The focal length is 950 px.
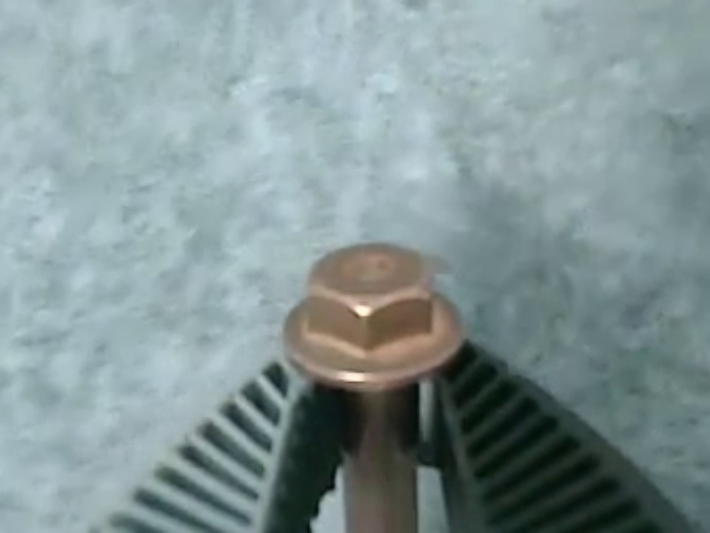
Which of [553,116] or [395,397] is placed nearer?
[395,397]

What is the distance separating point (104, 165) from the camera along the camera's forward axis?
0.18 metres

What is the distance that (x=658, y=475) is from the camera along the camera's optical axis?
0.492 ft

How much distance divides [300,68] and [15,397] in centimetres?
7.6

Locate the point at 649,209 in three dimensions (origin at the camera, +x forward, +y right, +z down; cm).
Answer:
(16.0, 5.1, -1.0)

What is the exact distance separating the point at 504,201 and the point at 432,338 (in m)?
0.06

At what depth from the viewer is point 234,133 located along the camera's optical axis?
0.576ft

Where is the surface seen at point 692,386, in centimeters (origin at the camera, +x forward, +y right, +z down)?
(15.2, 5.5, 2.0)

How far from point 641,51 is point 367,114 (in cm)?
5.1

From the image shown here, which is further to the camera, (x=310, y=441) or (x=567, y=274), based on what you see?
(x=567, y=274)

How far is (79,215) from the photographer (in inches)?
6.97

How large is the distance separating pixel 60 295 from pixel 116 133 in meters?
0.03

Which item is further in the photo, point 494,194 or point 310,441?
point 494,194

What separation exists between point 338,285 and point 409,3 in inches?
3.18

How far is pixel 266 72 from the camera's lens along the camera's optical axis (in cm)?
17.7

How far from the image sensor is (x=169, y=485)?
0.325 feet

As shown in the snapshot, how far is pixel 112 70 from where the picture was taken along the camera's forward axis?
0.18m

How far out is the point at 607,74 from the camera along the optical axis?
16.6 cm

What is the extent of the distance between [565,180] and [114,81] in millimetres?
85

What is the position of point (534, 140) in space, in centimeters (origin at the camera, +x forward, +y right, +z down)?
(16.6, 3.2, -2.2)

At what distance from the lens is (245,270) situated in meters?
0.17
